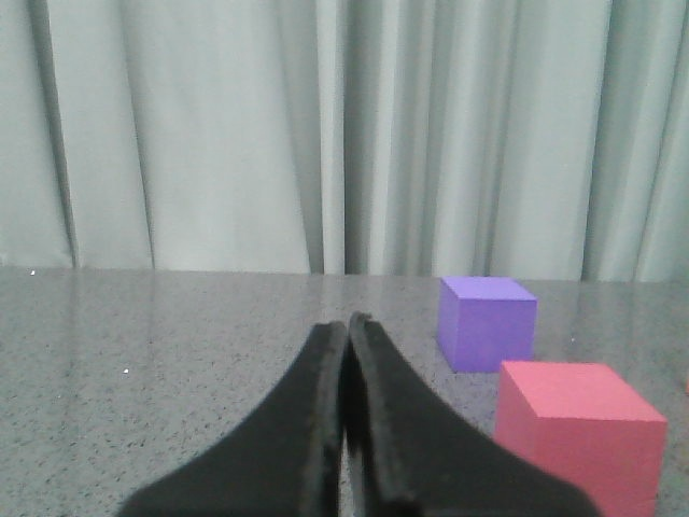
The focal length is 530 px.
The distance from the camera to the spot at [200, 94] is 63.7 centimeters.
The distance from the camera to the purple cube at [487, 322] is 40.8 centimeters.
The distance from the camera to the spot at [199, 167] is 65.6 centimeters.
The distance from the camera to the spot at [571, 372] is 28.9 centimeters.
